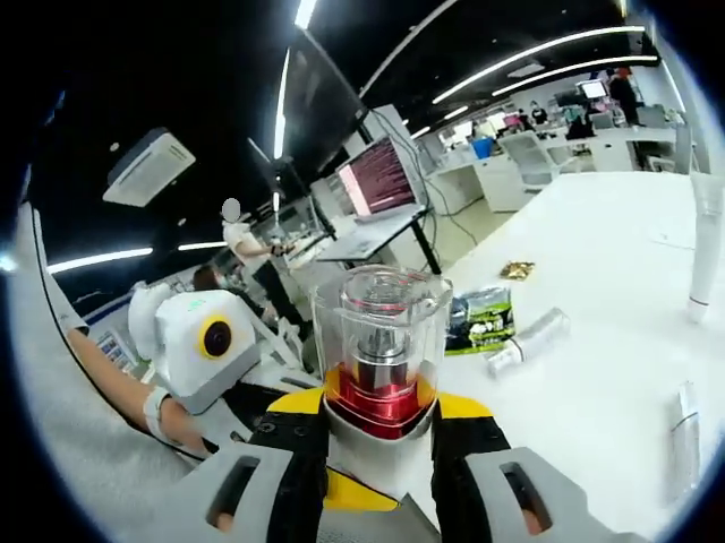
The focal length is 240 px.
Judging by eye, the bottle at (380, 373) is 3 inches from the camera.
The picture puts pixel (534, 307) at a depth of 12 inches.
The camera depth at pixel (355, 102) is 16 inches.
The depth gap between pixel (540, 144) and the farther pixel (433, 92) is 103 inches.
